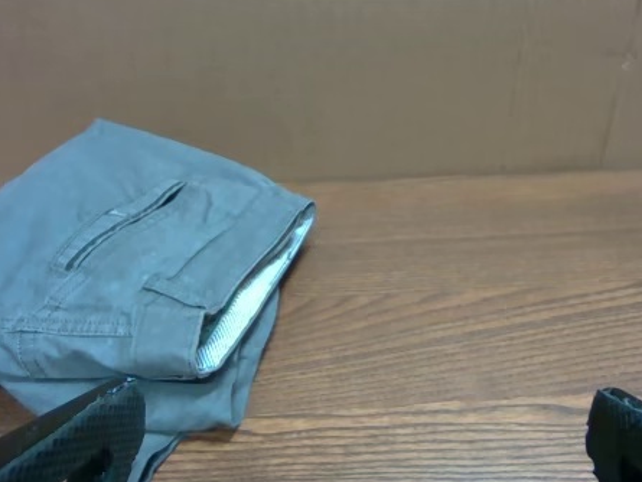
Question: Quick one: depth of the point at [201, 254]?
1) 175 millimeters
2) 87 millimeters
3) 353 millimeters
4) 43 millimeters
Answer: 3) 353 millimeters

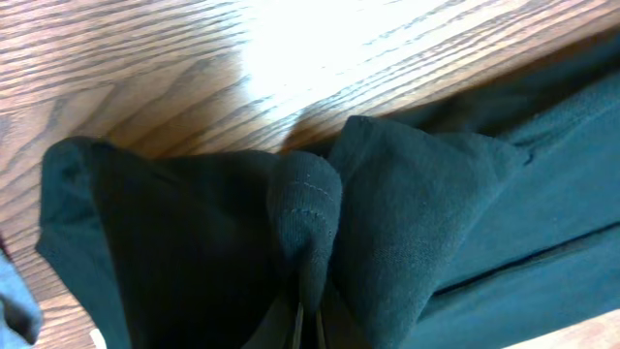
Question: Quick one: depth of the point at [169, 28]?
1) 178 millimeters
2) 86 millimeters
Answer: 1) 178 millimeters

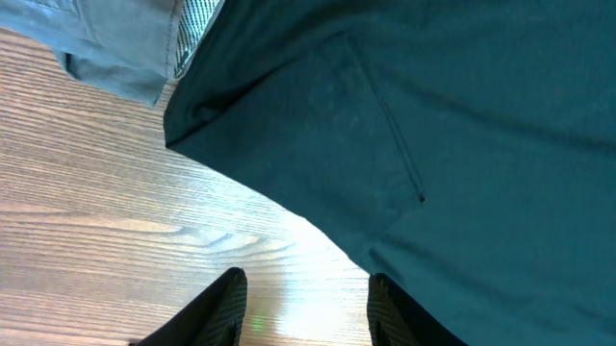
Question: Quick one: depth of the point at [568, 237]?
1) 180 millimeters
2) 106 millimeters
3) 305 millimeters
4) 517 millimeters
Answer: 3) 305 millimeters

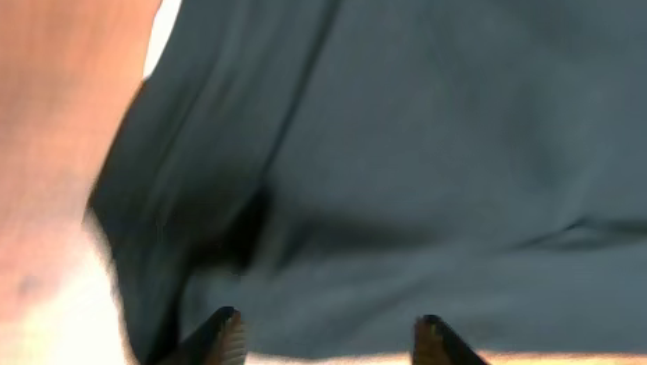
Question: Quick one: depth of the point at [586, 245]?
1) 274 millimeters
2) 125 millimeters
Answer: 1) 274 millimeters

